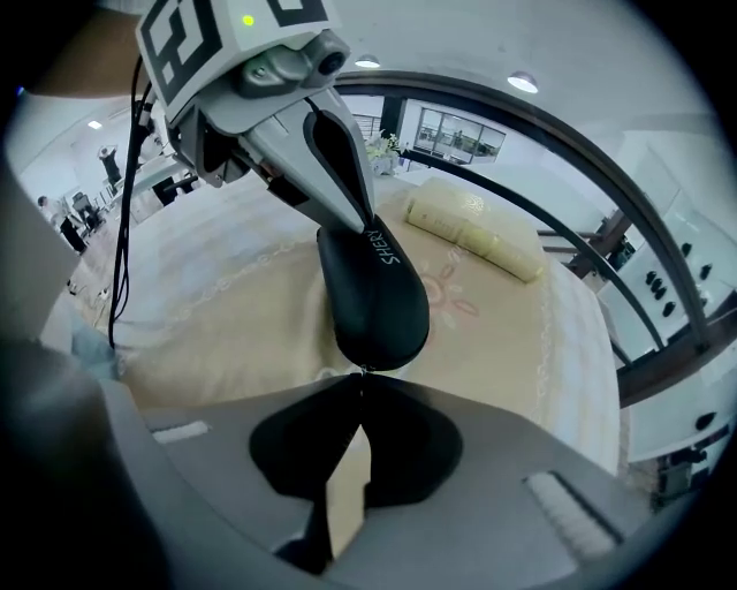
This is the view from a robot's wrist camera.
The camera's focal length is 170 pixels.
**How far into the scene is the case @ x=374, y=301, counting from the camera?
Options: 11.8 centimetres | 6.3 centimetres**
11.8 centimetres

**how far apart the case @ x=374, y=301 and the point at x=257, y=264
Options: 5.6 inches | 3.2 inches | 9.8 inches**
5.6 inches

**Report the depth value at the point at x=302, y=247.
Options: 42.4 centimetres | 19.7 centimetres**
19.7 centimetres

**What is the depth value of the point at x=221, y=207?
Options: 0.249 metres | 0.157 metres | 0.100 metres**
0.249 metres

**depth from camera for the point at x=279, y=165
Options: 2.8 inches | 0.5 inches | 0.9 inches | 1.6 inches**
2.8 inches

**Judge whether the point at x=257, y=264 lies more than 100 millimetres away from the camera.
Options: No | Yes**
Yes

